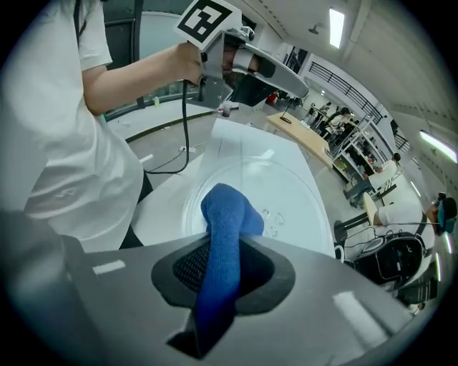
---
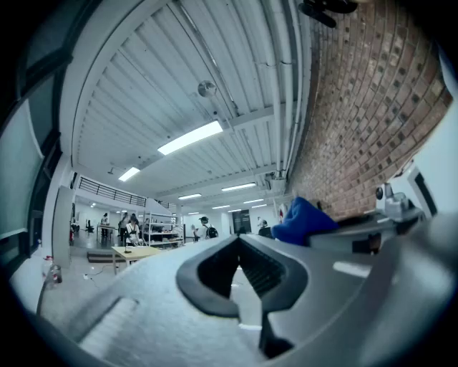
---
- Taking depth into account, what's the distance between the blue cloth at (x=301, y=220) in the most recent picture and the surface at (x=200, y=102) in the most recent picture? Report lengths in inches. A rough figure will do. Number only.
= 65
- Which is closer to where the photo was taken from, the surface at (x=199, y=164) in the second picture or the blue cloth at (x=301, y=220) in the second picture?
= blue cloth at (x=301, y=220) in the second picture
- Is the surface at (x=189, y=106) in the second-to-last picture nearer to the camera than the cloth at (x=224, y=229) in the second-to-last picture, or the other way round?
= cloth at (x=224, y=229) in the second-to-last picture
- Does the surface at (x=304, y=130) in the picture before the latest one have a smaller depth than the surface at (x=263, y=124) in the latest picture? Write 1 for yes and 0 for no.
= 1
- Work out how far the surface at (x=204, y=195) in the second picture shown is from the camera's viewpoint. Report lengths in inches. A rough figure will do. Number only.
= 184
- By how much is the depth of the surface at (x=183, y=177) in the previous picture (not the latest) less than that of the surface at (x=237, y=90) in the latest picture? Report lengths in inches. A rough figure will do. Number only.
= 28
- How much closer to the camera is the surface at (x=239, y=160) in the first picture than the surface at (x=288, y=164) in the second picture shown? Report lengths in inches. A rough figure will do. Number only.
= 80
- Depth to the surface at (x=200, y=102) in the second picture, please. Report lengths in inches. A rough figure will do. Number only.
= 48
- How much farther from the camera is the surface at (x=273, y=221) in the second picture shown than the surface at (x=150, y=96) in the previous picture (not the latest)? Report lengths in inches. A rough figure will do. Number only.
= 137
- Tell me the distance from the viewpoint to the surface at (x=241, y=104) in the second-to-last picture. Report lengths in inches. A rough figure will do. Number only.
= 105
